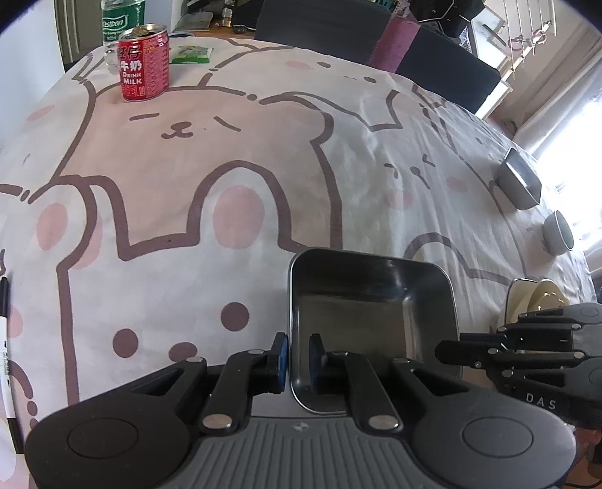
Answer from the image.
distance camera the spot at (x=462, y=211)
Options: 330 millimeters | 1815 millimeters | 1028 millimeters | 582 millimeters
330 millimeters
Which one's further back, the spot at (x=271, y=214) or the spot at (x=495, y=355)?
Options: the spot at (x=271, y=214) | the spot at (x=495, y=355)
the spot at (x=271, y=214)
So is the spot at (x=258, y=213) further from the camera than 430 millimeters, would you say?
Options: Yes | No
No
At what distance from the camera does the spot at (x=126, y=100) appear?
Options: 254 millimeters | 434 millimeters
254 millimeters
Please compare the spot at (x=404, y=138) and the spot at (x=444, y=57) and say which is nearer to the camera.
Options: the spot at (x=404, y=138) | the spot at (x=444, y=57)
the spot at (x=404, y=138)
